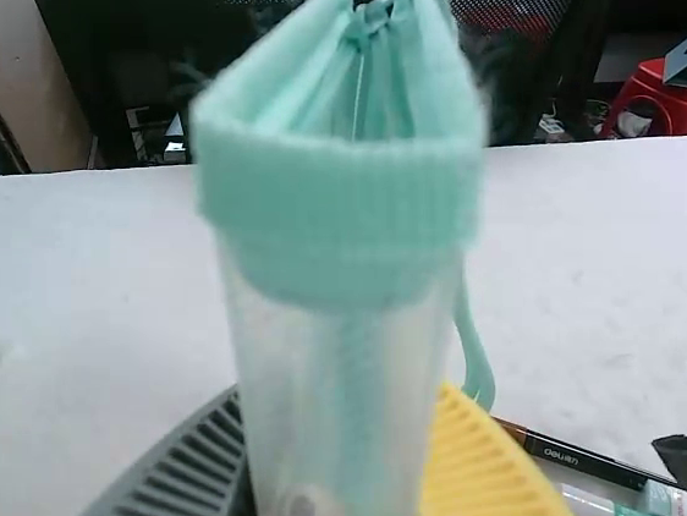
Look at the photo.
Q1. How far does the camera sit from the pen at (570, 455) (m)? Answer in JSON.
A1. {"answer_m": 0.27}

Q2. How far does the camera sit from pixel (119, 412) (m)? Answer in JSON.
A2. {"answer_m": 0.29}

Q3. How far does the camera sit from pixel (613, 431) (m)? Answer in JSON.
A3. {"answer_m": 0.29}

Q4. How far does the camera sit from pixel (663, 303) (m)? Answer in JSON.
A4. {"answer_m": 0.36}

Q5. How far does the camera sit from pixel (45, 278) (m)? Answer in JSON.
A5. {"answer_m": 0.37}

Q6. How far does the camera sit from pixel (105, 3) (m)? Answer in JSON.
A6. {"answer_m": 1.41}

